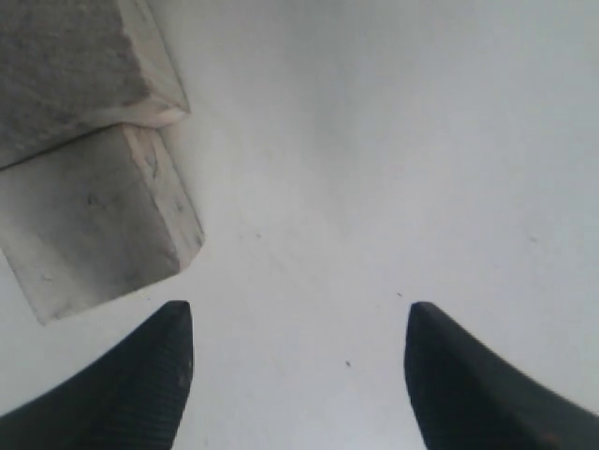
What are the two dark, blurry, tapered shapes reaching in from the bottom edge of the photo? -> They look like the fingers of the gripper.
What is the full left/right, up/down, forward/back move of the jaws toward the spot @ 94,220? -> Left by 4.5 centimetres, then up by 3.2 centimetres, then back by 0.4 centimetres.
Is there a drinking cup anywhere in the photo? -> No, there is no drinking cup in view.
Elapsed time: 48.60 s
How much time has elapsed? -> 48.60 s
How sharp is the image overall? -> Soft and somewhat blurry
